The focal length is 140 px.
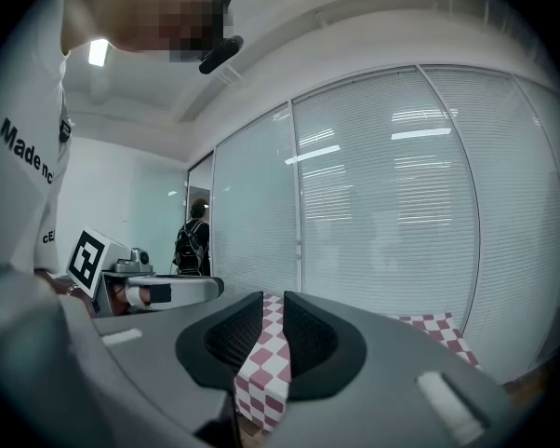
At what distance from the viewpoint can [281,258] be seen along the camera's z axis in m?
1.05

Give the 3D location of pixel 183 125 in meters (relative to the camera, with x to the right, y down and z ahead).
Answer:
(-1.921, -2.002, 2.153)

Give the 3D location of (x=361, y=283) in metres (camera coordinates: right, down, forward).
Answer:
(0.490, 0.355, 0.743)

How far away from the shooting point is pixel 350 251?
2.622ft

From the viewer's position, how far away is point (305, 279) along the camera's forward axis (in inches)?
36.83

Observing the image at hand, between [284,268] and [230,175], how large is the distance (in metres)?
1.12

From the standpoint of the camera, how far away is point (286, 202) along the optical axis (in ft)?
3.42

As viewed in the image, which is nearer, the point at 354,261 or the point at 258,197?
the point at 354,261

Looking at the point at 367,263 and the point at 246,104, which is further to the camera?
the point at 246,104

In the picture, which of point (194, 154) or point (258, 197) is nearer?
point (258, 197)

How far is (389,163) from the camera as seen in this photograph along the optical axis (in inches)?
26.85

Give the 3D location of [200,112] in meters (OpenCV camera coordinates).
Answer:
(-1.554, -2.223, 2.127)

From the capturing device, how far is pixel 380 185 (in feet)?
2.35

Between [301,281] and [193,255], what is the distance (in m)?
1.27

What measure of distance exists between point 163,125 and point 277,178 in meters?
2.71

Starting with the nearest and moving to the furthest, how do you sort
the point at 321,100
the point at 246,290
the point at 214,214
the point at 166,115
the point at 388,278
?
1. the point at 388,278
2. the point at 321,100
3. the point at 246,290
4. the point at 214,214
5. the point at 166,115

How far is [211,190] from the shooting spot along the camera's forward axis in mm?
1634

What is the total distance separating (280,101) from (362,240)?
1.39 metres

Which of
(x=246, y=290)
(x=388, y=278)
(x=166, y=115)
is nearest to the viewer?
(x=388, y=278)

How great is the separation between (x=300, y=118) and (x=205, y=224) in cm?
154.3

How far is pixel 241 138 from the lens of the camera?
4.544 feet

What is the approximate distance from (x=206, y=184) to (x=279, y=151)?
1.39 metres

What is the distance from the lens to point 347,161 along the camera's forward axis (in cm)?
82.4
